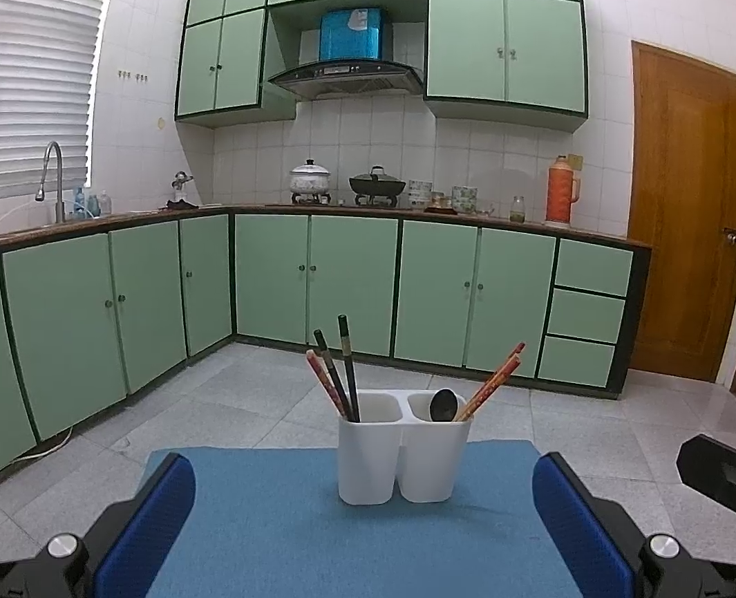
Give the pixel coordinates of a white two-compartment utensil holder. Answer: 401,451
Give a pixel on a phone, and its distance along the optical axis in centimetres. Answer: I can't spot any phone.
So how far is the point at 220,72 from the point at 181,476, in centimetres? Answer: Around 265 cm.
